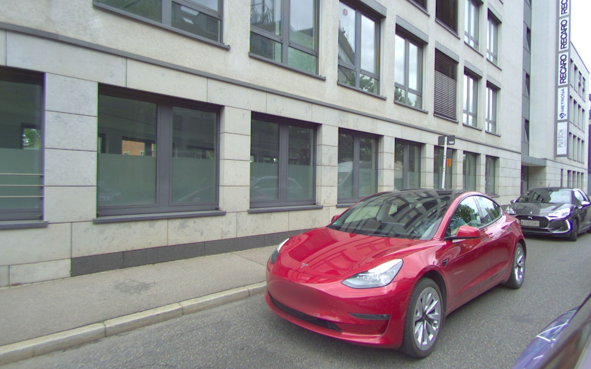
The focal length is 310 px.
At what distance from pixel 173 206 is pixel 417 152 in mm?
9171

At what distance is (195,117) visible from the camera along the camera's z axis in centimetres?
832

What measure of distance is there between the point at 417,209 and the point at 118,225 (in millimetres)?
5013

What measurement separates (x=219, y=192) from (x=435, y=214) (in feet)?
13.2

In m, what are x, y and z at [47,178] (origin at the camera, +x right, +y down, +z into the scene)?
(-3.42, -0.08, 4.31)

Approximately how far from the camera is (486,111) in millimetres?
15020

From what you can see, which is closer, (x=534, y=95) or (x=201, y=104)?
(x=201, y=104)

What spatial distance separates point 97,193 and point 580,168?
139 ft

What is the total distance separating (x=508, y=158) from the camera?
1730cm

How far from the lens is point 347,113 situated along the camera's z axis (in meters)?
8.39

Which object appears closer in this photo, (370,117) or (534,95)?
(370,117)

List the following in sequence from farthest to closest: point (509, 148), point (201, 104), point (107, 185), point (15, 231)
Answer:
1. point (509, 148)
2. point (201, 104)
3. point (107, 185)
4. point (15, 231)

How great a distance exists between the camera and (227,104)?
20.0 ft

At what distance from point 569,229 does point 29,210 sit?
11851 mm

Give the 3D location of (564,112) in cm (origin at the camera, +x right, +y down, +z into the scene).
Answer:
(2142, -548, 2501)

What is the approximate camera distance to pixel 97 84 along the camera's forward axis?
15.6 ft

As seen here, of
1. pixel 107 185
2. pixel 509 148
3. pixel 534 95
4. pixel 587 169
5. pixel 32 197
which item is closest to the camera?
pixel 32 197

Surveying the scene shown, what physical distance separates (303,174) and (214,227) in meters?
2.67

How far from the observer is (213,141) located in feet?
20.3

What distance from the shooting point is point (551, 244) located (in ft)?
26.2

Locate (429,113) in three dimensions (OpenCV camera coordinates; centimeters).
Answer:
(487, -247, 1141)

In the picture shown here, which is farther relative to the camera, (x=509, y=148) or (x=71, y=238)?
(x=509, y=148)

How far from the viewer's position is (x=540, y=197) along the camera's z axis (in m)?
11.0
